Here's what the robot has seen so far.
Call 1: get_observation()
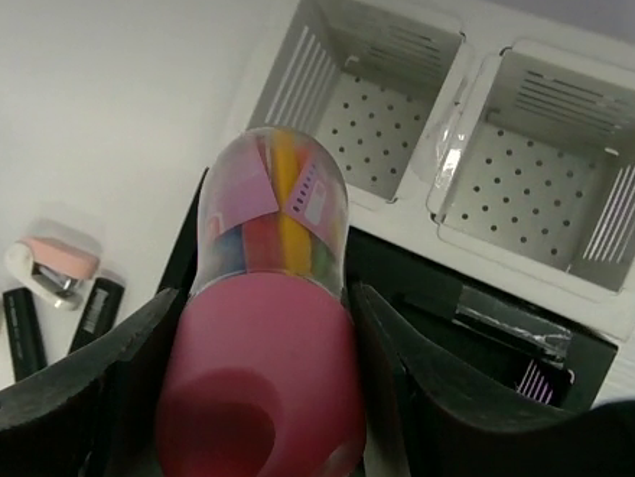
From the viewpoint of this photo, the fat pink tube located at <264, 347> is 10 cm away.
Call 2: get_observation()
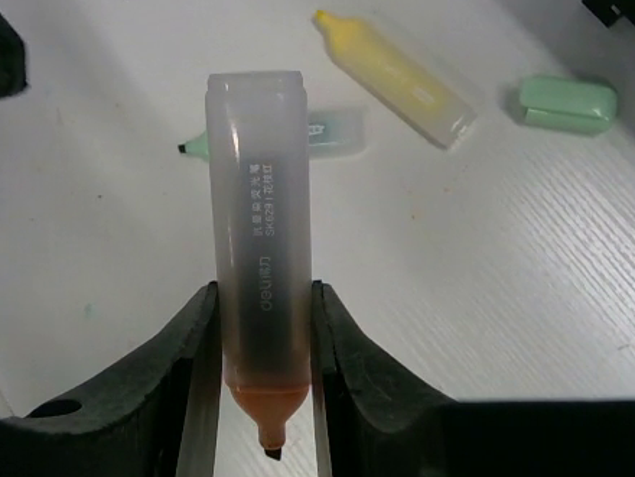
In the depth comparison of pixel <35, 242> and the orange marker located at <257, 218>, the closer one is the orange marker located at <257, 218>.
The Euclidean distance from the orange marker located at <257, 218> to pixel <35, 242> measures 25 cm.
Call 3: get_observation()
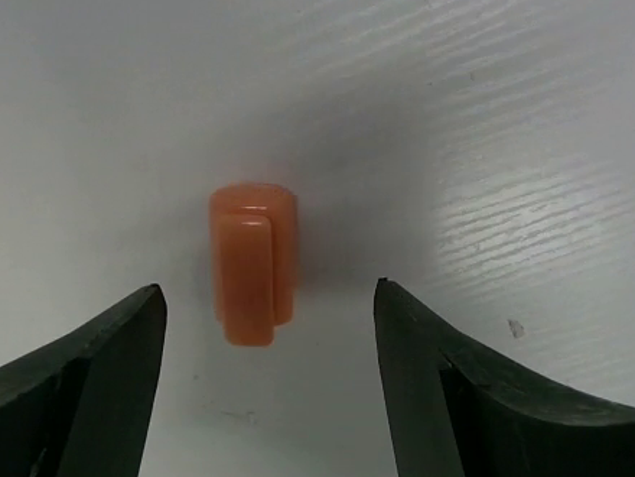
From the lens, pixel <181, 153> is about 16 cm away.
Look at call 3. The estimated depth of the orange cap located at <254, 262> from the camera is 16 cm.
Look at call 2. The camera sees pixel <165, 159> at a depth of 32 cm.
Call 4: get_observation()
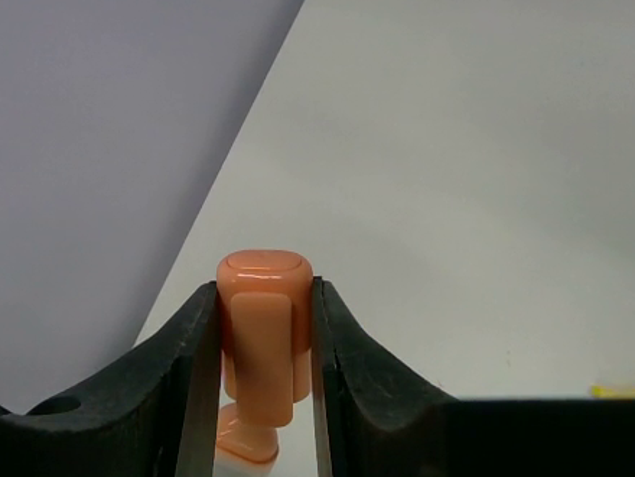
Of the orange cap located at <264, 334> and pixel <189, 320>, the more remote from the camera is the orange cap located at <264, 334>.
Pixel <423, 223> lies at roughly 43 cm from the camera.
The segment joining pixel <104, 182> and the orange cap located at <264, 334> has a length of 47 cm.
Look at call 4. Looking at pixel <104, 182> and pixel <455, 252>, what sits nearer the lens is pixel <455, 252>.
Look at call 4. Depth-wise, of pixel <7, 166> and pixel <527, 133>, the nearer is pixel <527, 133>.
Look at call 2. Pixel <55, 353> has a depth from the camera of 32 cm.
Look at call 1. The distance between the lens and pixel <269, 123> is 28 cm.
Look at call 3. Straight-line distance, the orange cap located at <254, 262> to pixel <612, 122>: 10 cm.
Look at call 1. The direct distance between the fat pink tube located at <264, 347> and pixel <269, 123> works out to 19 cm.
